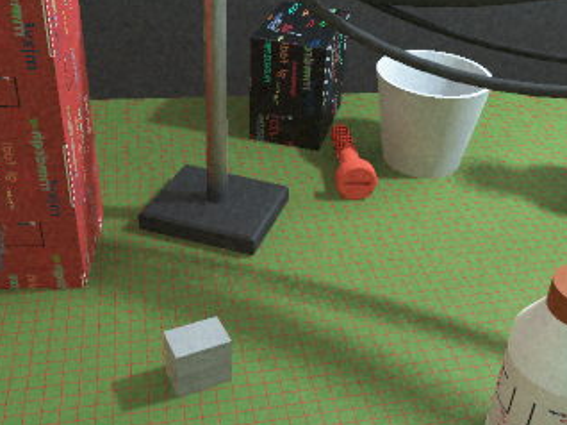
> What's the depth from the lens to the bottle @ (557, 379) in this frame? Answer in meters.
0.304 metres
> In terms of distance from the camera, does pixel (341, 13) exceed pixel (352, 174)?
yes
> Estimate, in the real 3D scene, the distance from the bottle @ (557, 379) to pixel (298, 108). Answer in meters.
0.338 metres
